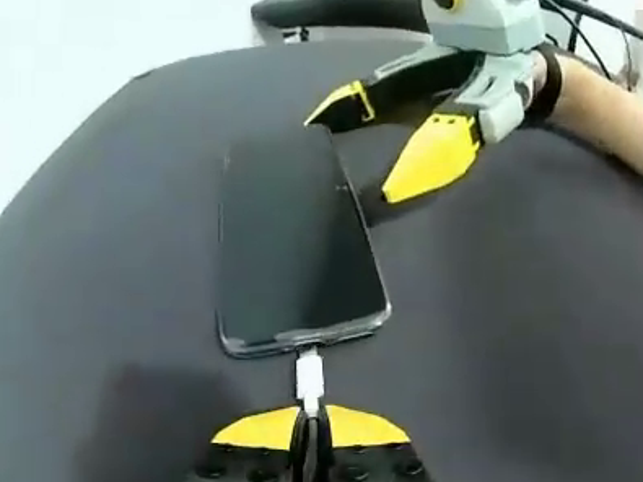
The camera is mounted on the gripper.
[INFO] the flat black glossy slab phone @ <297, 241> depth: 17.5cm
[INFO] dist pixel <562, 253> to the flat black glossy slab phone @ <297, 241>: 15.0cm
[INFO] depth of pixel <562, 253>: 16.1cm
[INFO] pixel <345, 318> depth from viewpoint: 14.2cm
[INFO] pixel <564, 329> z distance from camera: 13.2cm
